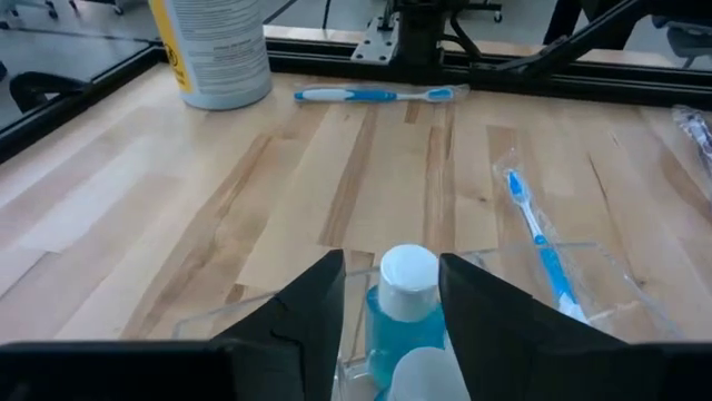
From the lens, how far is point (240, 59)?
0.38m

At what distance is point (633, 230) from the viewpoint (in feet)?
0.90

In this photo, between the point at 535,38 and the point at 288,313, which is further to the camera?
the point at 535,38

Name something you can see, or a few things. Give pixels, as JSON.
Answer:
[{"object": "clear plastic container", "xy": [623, 277]}]

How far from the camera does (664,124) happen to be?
388mm

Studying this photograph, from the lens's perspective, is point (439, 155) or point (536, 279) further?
point (439, 155)

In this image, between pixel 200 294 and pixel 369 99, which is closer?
pixel 200 294

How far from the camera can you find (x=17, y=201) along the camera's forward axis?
0.30 metres

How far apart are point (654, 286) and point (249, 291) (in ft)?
0.88

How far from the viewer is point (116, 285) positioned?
0.24m

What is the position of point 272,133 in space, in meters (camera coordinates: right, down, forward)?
(-0.090, -0.073, 0.374)

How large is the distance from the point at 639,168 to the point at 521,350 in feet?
1.18

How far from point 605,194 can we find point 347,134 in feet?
0.79

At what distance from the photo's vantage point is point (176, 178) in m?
0.32

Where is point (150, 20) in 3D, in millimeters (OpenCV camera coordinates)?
(-1905, -1672, 3258)

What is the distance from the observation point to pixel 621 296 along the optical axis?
0.761ft

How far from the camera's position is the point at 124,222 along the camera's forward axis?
0.28 m

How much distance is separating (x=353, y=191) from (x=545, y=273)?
0.518 ft
